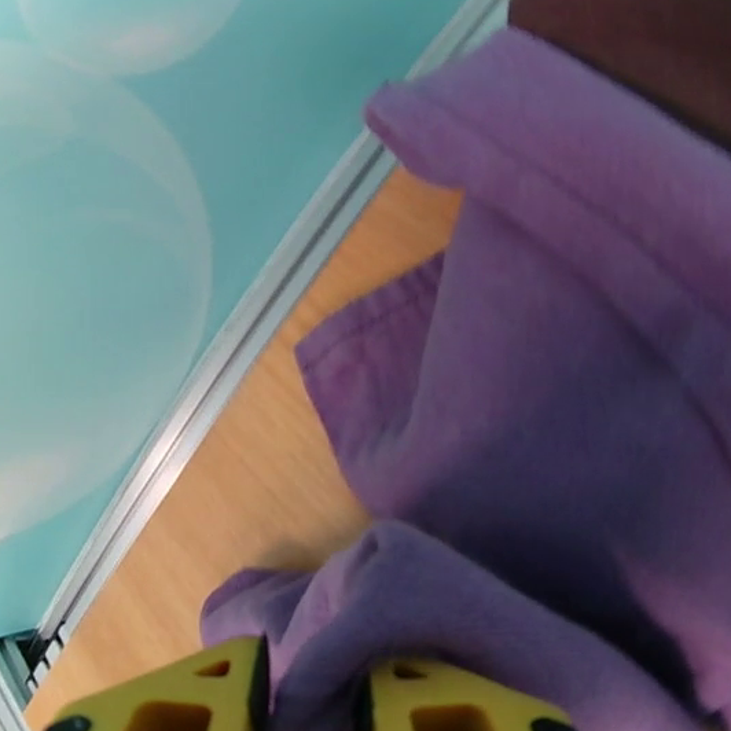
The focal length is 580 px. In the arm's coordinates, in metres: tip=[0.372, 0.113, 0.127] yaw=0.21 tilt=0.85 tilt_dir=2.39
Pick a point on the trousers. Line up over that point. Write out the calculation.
Trousers: at (627, 412)
Spot straight below the gripper: (329, 663)
Gap right in the picture ~ 0.048 m
Gap up in the picture ~ 0.045 m
Picture right, in the arm's axes = (cos(yaw), sin(yaw)) = (cos(0.21), sin(0.21)) = (0.978, 0.208)
Picture up, in the arm's axes = (-sin(yaw), cos(yaw)) = (-0.208, 0.978)
Move = gap right * picture right + gap up * picture up = 0.048 * (0.978, 0.208) + 0.045 * (-0.208, 0.978) = (0.038, 0.054) m
Target = tip + move = (0.372, 0.113) + (0.038, 0.054) = (0.410, 0.167) m
Distance to move = sqrt(0.038**2 + 0.054**2) = 0.066 m
Lined up to begin with (within 0.02 m)? 0.066 >= 0.02, so no
